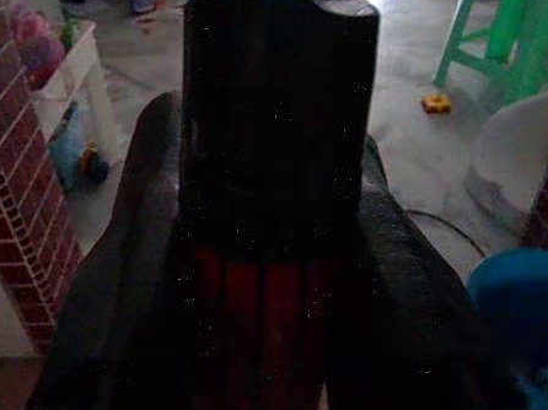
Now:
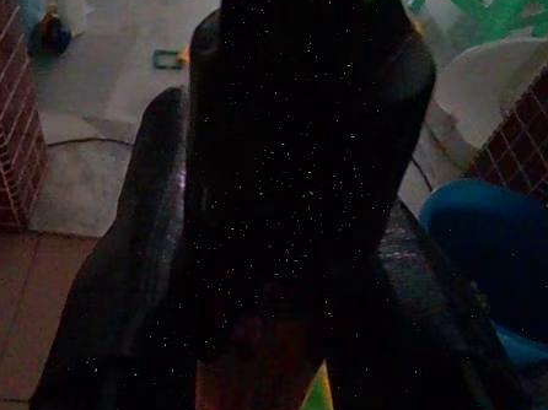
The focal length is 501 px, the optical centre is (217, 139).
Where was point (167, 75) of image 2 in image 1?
hidden
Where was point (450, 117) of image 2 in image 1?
[493, 183]
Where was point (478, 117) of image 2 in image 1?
[526, 178]
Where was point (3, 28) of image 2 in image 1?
[33, 173]
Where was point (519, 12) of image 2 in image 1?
[544, 66]
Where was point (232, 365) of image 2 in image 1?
on the gripper
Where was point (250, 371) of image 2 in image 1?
on the gripper
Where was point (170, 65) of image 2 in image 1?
hidden
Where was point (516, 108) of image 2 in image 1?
out of view
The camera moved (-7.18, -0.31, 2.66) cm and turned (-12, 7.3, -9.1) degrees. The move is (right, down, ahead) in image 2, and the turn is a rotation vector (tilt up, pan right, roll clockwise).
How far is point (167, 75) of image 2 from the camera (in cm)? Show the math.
In image 1: hidden, so can't triangulate
Estimated depth ≈ 118.5 cm
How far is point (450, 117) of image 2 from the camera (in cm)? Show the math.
In image 1: (493, 183)
Lens distortion: small
Without the rotation = (493, 183) rotated by (12, -7.3, 9.1) degrees = (412, 114)
Parallax in x = 412 - 450 = -38 px
Pixels from centre = 412 - 217 = 195 px
Depth = (focal length × move right - pixels from centre × move ahead) / parallax = (501 × (-7.18) - 195 × 2.66) / (-38) = (-3597.18 - 518.7) / (-38) = -4115.88 / (-38) = 108.3 cm
